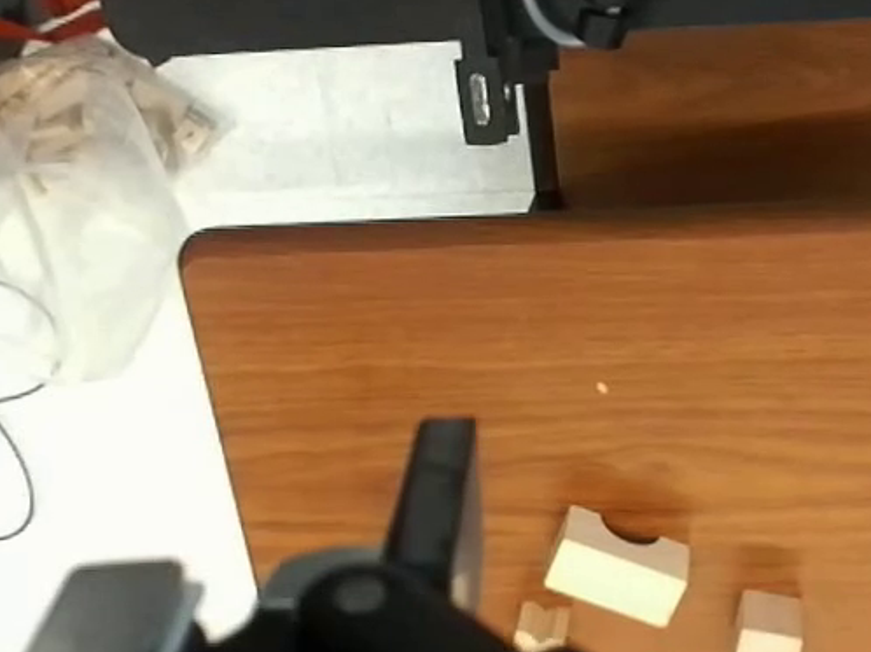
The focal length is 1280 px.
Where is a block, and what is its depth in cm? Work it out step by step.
Location: (620, 574)
Opposite edges: (557, 545), (683, 590)
Size in the image = √((683 − 557)² + (590 − 545)²) = 134 px
Physical size ≈ 6.1 cm
Depth = focal length × physical size ÷ size in the image = 1280 × 6.1 ÷ 134 = 58.3 cm
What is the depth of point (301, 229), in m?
0.585
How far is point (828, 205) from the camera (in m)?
0.554
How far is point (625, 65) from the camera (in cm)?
74.4
